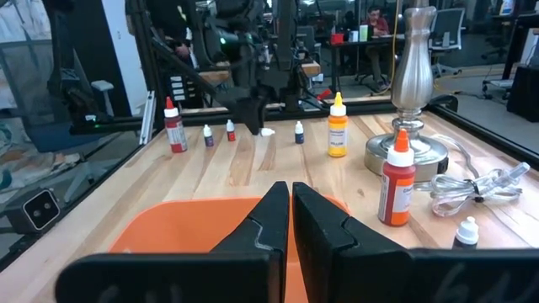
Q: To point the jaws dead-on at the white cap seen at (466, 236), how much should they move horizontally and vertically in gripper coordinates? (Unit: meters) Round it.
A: 0.19 m to the right, 0.12 m down
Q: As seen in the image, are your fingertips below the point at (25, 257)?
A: no
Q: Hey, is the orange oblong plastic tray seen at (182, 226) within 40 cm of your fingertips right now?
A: yes
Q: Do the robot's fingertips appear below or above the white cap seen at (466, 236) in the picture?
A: above
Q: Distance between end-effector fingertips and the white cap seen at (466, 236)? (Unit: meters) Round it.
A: around 0.25 m
